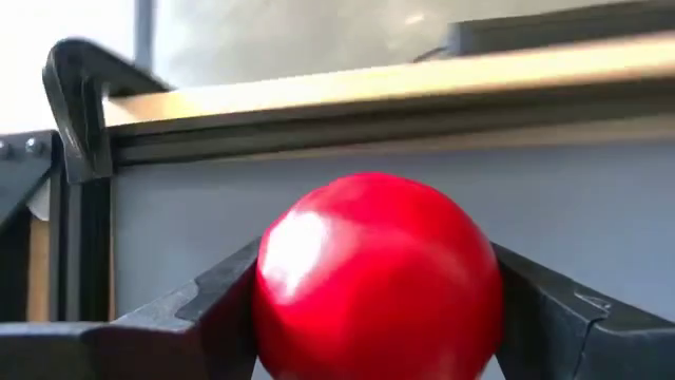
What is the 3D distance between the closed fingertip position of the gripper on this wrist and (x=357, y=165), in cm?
8.3

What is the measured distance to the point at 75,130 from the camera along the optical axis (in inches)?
6.65

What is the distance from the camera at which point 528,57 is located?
160 millimetres

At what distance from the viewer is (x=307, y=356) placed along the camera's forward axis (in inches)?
2.81

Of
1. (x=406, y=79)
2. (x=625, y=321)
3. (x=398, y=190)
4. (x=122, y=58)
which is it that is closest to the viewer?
(x=625, y=321)

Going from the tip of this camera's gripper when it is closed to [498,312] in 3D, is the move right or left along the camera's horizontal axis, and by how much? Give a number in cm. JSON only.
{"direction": "right", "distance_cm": 2.6}

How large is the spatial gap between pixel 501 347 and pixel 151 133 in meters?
0.188

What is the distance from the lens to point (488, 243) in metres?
0.082

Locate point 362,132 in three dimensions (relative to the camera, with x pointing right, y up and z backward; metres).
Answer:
(0.011, 0.030, -0.171)

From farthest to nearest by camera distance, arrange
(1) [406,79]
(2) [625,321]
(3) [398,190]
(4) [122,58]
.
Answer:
(4) [122,58], (1) [406,79], (3) [398,190], (2) [625,321]

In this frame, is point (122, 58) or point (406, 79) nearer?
point (406, 79)

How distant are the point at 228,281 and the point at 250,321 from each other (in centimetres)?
1.4

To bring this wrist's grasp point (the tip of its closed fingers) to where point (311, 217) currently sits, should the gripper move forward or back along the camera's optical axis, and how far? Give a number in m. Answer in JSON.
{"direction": "back", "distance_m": 0.031}

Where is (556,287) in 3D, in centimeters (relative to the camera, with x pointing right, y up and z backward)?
(4.6, -2.0, -7.2)

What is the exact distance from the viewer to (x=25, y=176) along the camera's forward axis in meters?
0.189

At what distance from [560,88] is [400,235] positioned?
13.2 centimetres

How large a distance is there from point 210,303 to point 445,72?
0.492ft

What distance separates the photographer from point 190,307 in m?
0.063

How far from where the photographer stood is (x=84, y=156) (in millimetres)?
171

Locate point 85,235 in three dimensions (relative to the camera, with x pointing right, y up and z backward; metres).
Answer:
(-0.141, -0.024, -0.188)

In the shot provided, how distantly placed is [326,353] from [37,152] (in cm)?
20.9

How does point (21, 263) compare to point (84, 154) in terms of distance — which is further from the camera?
point (21, 263)

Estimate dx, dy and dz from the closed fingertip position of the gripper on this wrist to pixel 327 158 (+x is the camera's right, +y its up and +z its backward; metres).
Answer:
(-0.017, 0.038, -0.079)

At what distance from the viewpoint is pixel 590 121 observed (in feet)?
0.520

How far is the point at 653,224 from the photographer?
6.15 inches

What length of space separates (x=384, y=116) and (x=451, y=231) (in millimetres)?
104

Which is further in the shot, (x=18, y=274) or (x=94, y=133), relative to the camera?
(x=18, y=274)
